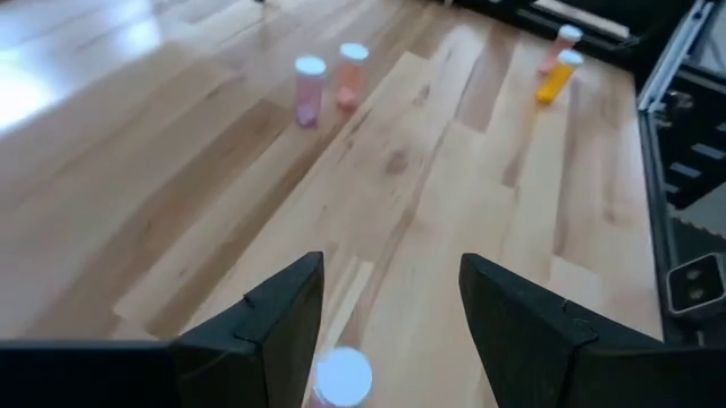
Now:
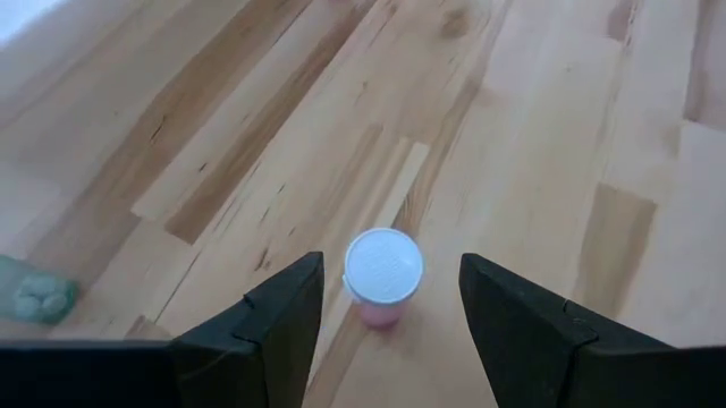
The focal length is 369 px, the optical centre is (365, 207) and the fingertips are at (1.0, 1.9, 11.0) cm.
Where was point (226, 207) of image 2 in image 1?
[200, 313]
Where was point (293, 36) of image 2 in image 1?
[267, 159]
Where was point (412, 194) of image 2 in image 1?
[359, 306]
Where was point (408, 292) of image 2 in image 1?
[361, 397]
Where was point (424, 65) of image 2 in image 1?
[372, 195]
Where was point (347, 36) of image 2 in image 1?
[312, 164]
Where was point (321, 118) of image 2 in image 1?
[288, 234]
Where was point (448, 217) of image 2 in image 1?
[388, 323]
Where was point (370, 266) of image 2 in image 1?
[328, 376]
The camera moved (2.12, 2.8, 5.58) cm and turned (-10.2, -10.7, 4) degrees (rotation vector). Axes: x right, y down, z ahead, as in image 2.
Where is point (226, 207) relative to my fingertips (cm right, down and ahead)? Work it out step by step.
Match in image 1: (200, 313)
Lens distortion: small
Without the rotation = (200, 313) rotated by (10.2, 10.7, -4) degrees = (286, 248)
Shift in x = 286 − 226 = 60 px
Pixels from centre = 286 − 365 = -79 px
Depth = (focal length × move right − pixels from centre × move ahead) ÷ shift = (369 × 2.12 − (-79) × 5.58) ÷ 60 = (782.28 − (-440.82)) ÷ 60 = 1223.1 ÷ 60 = 20.4 cm
Right of the camera = (x − centre x) × depth ÷ focal length = (226 − 365) × 20.4 ÷ 369 = -7.7 cm
Down from the camera = (y − centre y) × depth ÷ focal length = (207 − 207) × 20.4 ÷ 369 = 0.0 cm
From the fingertips = (right, down, depth) − fingertips = (-7.7, 0.0, 20.4) − (1.0, 1.9, 11.0) = (-8.7, -1.9, 9.4) cm
Would the fingertips close on that exact spot? no
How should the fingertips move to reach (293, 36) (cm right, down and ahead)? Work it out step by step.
Match in image 1: (267, 159)
Lens distortion: small
Without the rotation = (267, 159) rotated by (10.2, 10.7, -4) degrees = (330, 97)
Shift in y = 97 − 36 = 61 px
Pixels from centre = 97 − 207 = -110 px
Depth = (focal length × move down − pixels from centre × move ahead) ÷ shift = (369 × 2.8 − (-110) × 5.58) ÷ 61 = (1033.2 − (-613.8)) ÷ 61 = 1647 ÷ 61 = 27.0 cm
Right of the camera = (x − centre x) × depth ÷ focal length = (293 − 365) × 27.0 ÷ 369 = -5.3 cm
Down from the camera = (y − centre y) × depth ÷ focal length = (36 − 207) × 27.0 ÷ 369 = -12.5 cm
From the fingertips = (right, down, depth) − fingertips = (-5.3, -12.5, 27.0) − (1.0, 1.9, 11.0) = (-6.3, -14.4, 16.0) cm
Would the fingertips close on that exact spot? no
